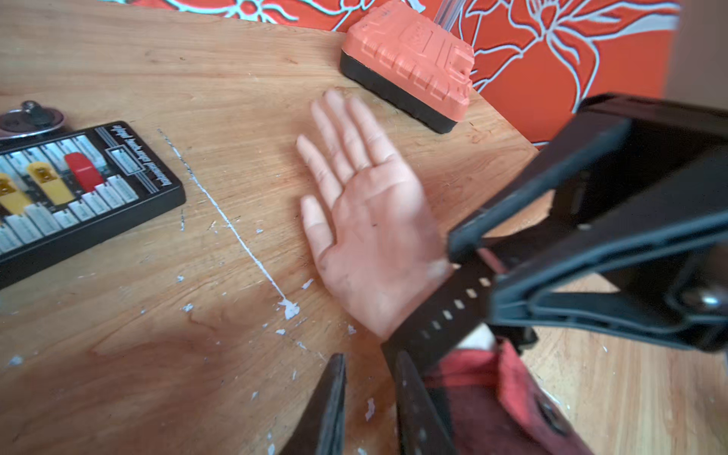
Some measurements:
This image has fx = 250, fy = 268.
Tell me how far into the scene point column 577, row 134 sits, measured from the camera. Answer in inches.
4.2 inches
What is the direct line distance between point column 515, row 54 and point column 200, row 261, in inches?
27.4 inches
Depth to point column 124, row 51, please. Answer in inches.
9.4 inches
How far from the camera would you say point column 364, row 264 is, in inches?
6.4 inches
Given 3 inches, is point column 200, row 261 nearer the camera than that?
no
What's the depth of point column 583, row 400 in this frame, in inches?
8.6 inches
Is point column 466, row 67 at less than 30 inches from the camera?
yes
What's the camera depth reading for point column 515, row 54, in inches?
22.2 inches
